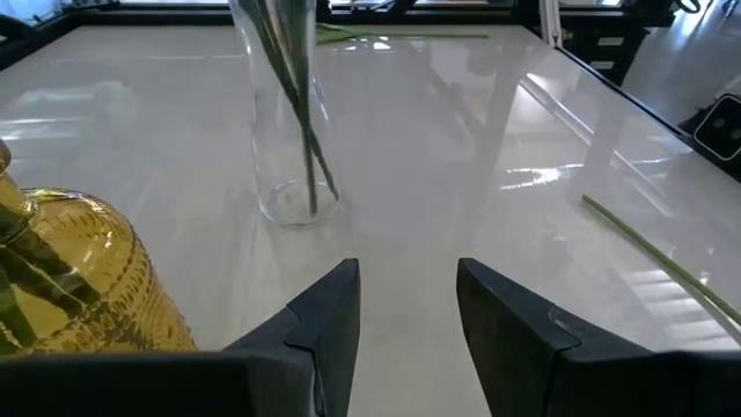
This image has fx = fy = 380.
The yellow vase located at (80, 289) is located 0.093 m from the end effector's fingertips.
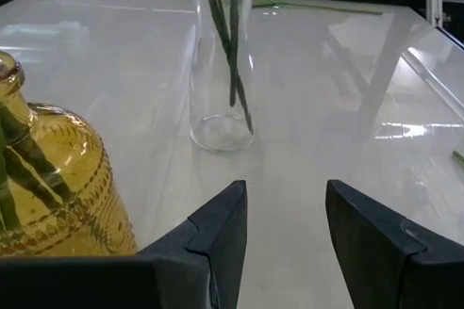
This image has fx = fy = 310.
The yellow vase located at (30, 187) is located 0.088 m from the end effector's fingertips.
